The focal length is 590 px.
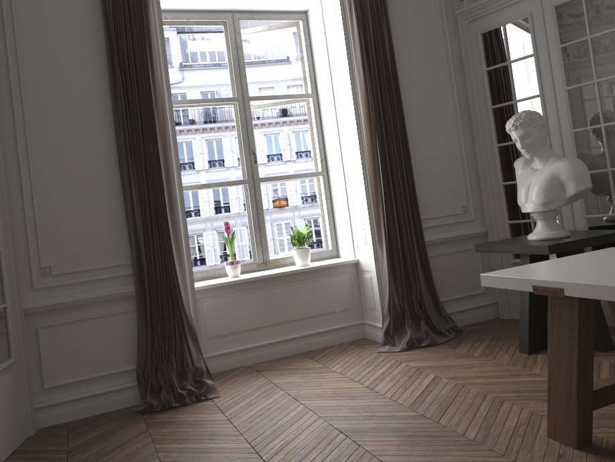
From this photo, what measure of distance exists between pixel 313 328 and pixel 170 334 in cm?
135

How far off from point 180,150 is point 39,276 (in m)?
4.09

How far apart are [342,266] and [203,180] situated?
3412mm

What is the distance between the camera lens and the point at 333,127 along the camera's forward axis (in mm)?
5262

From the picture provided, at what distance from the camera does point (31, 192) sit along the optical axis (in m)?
4.00

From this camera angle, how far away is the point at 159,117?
4.18 metres

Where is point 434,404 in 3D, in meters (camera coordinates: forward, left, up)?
(3.39, -0.71, -0.97)

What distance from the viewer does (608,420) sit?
2.86m

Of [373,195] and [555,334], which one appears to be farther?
[373,195]

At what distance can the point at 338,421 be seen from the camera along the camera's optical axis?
335 cm

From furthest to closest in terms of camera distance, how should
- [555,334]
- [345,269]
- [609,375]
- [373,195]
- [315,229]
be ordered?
[315,229] > [345,269] > [373,195] > [609,375] > [555,334]

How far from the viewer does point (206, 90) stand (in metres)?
8.00

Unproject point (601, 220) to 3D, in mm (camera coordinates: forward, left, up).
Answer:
(4423, -2219, 78)

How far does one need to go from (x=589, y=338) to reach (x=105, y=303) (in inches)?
120

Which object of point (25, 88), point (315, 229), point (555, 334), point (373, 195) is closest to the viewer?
point (555, 334)

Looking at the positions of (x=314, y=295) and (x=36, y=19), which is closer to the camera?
(x=36, y=19)

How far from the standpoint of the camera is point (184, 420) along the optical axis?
374cm

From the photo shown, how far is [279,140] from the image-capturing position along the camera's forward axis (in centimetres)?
826

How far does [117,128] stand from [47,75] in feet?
1.90

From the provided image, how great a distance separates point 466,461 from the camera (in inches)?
104

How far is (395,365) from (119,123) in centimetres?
257

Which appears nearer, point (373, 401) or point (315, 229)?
point (373, 401)

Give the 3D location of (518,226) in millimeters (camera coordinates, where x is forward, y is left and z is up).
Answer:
(4998, -1791, 38)
